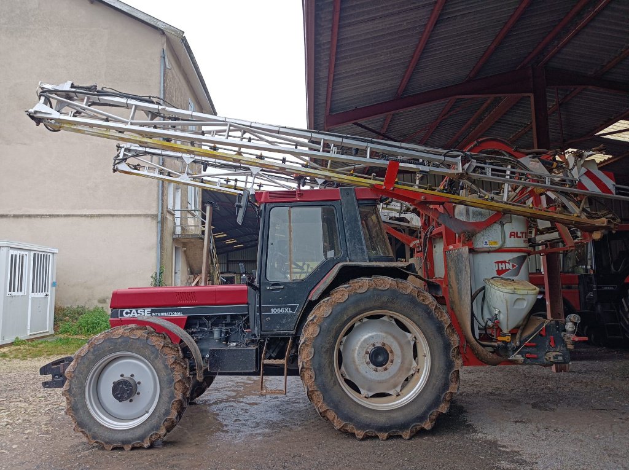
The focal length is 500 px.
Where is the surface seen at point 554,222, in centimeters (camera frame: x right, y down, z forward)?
(296, -15, 620)

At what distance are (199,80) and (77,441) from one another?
16551 millimetres

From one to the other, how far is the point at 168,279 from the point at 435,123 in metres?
9.22

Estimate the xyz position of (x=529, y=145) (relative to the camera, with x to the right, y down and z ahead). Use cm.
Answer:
(648, -270, 1517)

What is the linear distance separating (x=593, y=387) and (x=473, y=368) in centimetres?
205

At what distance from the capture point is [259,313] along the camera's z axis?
5062 millimetres

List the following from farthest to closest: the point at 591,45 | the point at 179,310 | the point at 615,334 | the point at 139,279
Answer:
1. the point at 139,279
2. the point at 615,334
3. the point at 591,45
4. the point at 179,310

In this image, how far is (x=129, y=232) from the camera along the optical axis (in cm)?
1448

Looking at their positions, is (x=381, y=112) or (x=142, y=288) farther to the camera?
(x=381, y=112)

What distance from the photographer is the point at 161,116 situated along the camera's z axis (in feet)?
19.2

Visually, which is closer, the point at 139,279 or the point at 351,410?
the point at 351,410

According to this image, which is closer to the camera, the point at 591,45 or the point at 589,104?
the point at 591,45

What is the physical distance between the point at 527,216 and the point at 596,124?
8.50 meters

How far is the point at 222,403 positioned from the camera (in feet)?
21.1

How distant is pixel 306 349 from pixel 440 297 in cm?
177

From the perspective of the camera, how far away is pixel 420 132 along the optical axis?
13336 millimetres

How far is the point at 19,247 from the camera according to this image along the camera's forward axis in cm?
1152

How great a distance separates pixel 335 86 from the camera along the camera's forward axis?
30.7 feet

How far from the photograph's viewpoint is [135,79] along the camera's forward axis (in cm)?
1502

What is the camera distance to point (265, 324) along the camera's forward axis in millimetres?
5051

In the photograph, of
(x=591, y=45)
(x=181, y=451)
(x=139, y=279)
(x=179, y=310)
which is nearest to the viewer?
(x=181, y=451)

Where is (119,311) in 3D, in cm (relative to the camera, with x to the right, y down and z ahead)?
(-207, 81, 534)

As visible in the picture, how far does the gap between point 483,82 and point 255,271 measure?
6962 millimetres
